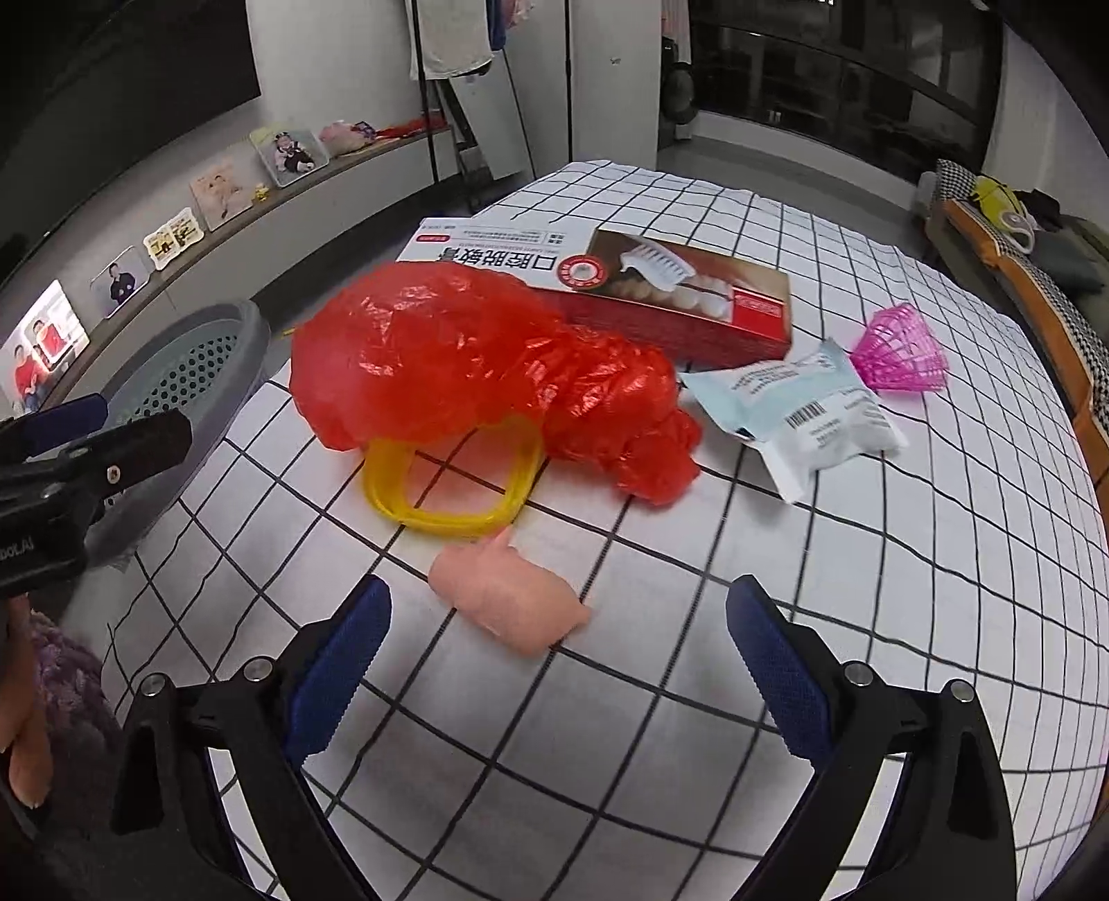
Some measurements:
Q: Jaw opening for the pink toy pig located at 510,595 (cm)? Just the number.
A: 2.5
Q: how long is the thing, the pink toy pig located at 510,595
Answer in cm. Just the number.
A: 4.3
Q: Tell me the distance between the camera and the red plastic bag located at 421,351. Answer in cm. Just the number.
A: 10.6
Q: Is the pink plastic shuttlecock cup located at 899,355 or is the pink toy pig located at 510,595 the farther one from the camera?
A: pink plastic shuttlecock cup
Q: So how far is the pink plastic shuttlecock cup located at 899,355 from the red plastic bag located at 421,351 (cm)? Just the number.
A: 24.9
